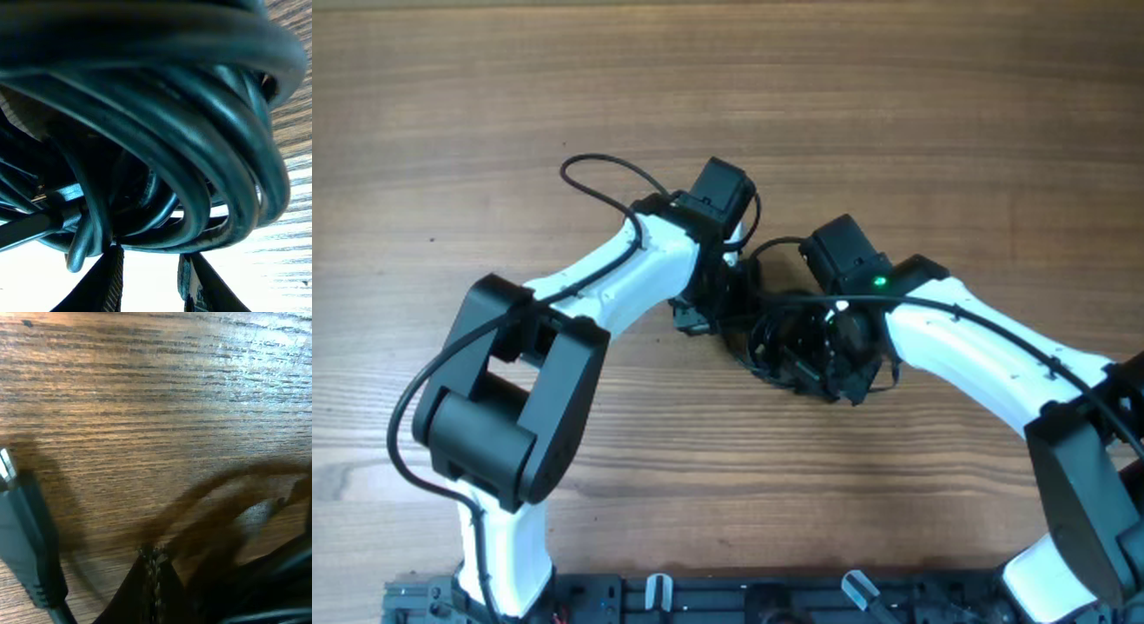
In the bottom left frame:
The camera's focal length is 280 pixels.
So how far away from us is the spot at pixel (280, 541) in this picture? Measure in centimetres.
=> It's roughly 11.8 centimetres from the lens.
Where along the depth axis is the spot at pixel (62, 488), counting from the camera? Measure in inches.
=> Looks like 2.8 inches.
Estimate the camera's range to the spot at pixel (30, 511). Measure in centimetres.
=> Its depth is about 7.1 centimetres.
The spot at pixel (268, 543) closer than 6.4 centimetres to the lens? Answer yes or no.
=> No.
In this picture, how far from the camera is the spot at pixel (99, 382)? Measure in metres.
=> It's 0.062 metres away.
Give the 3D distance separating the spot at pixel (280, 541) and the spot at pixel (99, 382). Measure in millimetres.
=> Just about 99 millimetres.
